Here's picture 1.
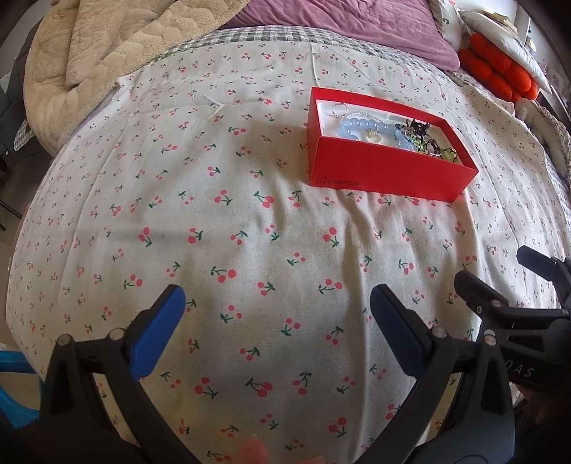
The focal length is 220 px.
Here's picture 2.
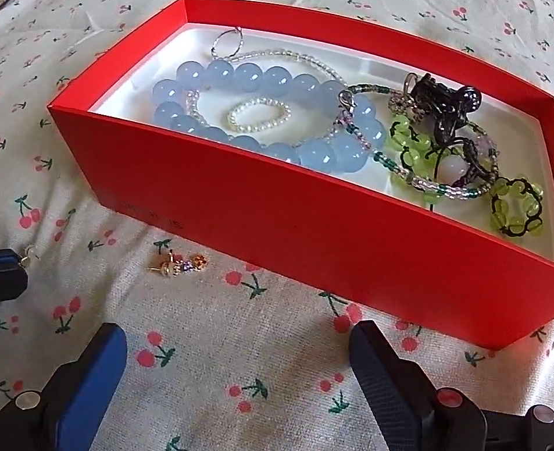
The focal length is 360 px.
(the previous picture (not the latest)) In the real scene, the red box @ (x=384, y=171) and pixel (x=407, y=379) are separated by 176mm, point to point.
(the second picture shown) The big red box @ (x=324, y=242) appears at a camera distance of 102mm.
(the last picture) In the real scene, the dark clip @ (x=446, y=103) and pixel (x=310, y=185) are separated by 68mm, point to point.
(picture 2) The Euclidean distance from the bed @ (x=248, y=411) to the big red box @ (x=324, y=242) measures 60mm.
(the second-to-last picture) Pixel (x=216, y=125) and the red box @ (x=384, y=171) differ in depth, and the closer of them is the red box @ (x=384, y=171).
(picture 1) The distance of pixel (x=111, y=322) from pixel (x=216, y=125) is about 227mm.
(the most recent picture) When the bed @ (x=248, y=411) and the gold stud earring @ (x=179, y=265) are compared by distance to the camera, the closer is the bed.
